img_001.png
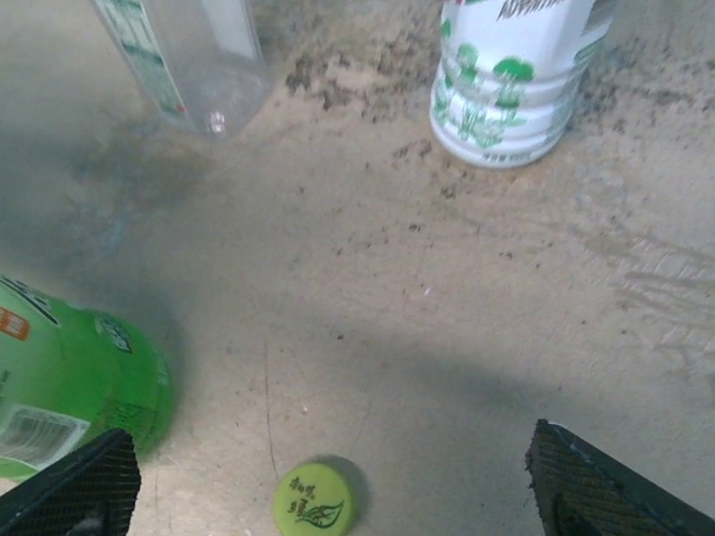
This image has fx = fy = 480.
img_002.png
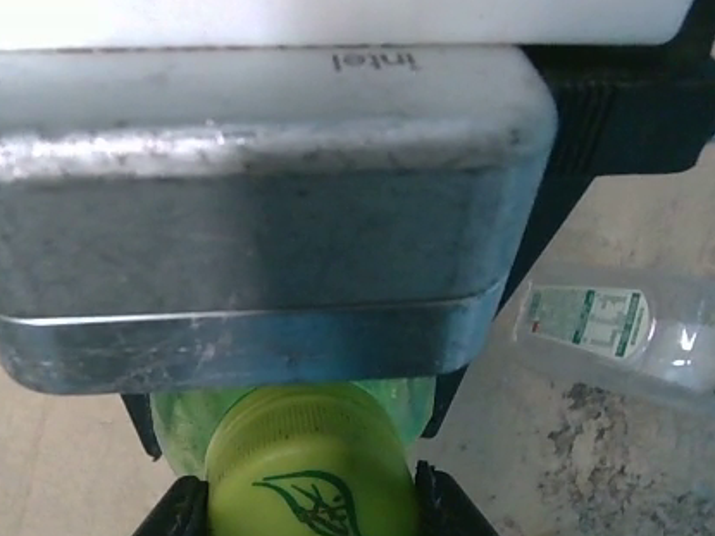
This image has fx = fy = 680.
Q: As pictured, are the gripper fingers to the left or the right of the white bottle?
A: Left.
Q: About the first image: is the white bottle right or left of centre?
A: Right.
